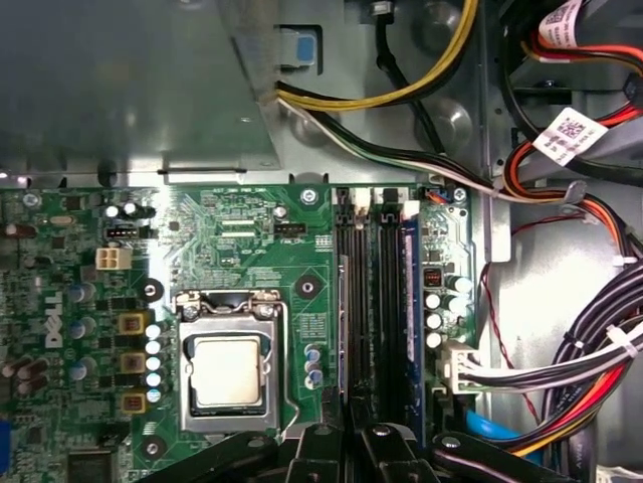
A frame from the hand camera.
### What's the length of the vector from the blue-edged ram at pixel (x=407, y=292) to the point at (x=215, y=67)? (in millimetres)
Estimated: 124 millimetres.

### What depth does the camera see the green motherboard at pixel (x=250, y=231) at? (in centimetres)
It's 19.2 centimetres away.

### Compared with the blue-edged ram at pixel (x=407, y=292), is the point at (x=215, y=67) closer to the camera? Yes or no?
yes

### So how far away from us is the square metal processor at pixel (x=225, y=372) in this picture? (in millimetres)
Close to 184 millimetres.

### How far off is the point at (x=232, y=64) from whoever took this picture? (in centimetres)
It's about 8.9 centimetres away.

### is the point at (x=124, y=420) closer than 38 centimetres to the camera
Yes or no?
yes

